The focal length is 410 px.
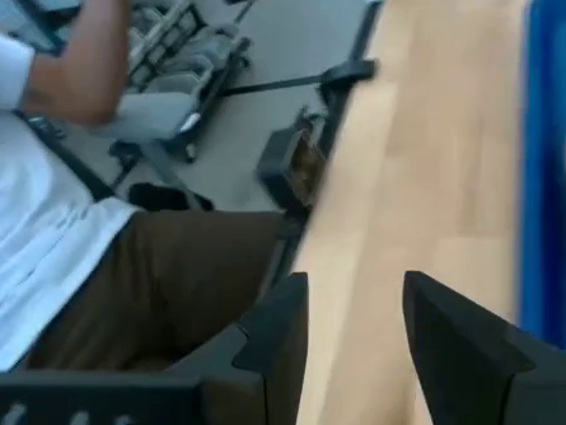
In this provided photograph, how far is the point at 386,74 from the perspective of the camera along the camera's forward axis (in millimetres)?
389

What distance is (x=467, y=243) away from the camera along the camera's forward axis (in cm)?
23.7

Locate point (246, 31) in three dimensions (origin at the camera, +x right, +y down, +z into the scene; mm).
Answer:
(-206, -1047, 2393)

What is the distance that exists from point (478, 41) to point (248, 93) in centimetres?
166.5

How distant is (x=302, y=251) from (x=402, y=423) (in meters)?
0.129

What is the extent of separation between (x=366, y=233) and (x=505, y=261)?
0.088 meters

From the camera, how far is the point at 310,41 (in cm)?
199.4

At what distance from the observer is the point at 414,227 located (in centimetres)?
26.1

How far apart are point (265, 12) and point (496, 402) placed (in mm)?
2693

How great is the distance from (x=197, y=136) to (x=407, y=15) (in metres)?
1.533

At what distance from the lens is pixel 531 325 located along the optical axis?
176mm

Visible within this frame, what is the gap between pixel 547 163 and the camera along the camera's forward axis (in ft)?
0.776

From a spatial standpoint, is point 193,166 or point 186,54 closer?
point 193,166

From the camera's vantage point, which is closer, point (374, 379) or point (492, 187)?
point (374, 379)

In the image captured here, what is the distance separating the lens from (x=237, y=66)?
7.008ft

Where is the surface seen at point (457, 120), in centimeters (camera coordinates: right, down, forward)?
(13.6, -7.2, 30.9)

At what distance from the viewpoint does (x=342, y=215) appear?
0.294 meters

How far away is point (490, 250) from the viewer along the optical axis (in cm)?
22.9

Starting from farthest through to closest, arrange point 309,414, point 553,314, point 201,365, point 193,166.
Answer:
1. point 193,166
2. point 309,414
3. point 553,314
4. point 201,365

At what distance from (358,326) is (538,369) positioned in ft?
0.607

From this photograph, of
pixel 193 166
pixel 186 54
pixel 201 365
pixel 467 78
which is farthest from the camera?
pixel 186 54

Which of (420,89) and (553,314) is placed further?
(420,89)

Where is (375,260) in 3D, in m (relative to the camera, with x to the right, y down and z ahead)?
(0.060, 0.030, 0.257)
